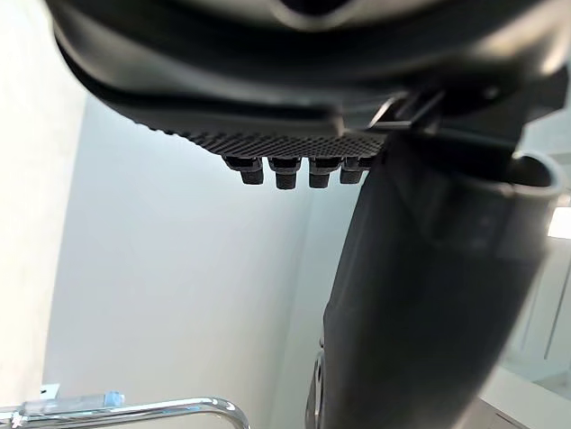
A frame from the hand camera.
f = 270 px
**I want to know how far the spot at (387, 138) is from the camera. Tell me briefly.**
Its depth is about 5.4 cm.

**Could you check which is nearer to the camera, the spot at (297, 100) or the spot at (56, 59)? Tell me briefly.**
The spot at (297, 100), I think.

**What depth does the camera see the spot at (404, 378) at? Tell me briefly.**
It's about 4.9 cm away.

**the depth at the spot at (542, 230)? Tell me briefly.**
It's roughly 4.1 cm from the lens.

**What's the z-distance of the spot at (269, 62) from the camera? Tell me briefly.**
4.3 cm, roughly.

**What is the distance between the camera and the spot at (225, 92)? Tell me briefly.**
That's 4.8 cm.

